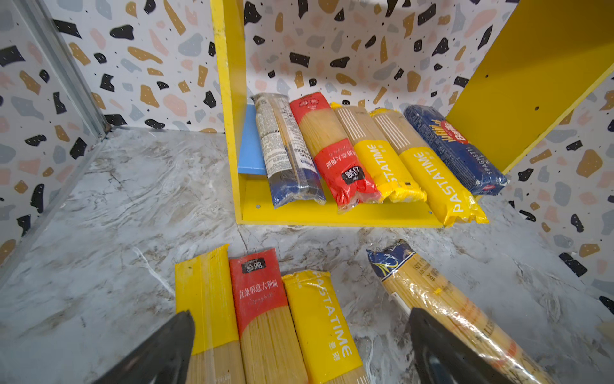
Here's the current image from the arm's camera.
If the lettered yellow pack near [318, 316] is to end up where the plain yellow pack near [206, 292] is now, must it go left or right in the camera view?
(A) left (B) right
Answer:
A
To grab the lettered yellow pack near [318, 316] from the side while staying clear of the plain yellow pack near [206, 292], approach from its right or left side, camera's view?
(A) left (B) right
Answer:
B
